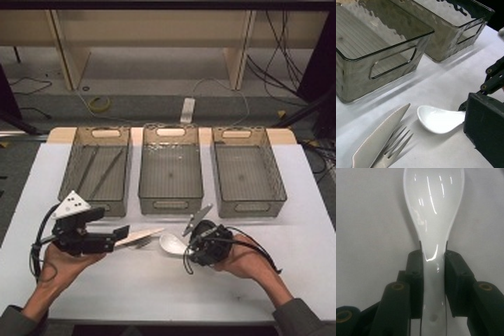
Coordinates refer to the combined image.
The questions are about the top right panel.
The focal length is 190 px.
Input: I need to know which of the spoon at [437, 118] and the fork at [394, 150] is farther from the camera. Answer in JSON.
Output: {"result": "spoon"}
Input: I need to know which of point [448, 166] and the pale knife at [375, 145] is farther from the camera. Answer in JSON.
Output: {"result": "point [448, 166]"}
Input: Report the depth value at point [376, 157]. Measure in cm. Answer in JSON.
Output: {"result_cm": 18.8}
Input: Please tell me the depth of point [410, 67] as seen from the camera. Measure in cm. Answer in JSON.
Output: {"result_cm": 31.1}
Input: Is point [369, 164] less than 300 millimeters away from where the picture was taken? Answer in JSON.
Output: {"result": true}
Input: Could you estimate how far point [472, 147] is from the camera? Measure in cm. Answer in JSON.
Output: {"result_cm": 25.9}
